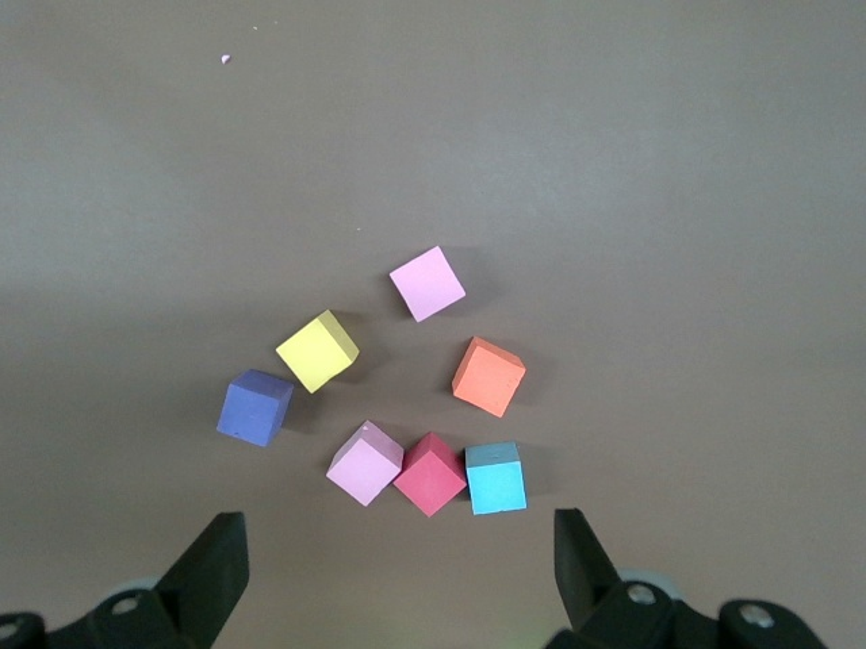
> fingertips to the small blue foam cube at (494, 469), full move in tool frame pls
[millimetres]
81mm right / 151mm down / 412mm forward
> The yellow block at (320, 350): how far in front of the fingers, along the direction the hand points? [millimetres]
about 399mm
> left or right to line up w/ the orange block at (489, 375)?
right
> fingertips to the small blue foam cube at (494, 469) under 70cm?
yes
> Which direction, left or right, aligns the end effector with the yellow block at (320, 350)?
left
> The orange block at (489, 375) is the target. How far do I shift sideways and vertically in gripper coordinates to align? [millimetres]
71mm right / 39mm down
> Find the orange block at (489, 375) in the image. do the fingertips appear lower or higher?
lower
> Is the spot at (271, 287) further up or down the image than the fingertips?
up
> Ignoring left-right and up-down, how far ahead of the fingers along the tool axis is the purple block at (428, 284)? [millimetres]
about 390mm
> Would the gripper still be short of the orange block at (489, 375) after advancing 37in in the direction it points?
no
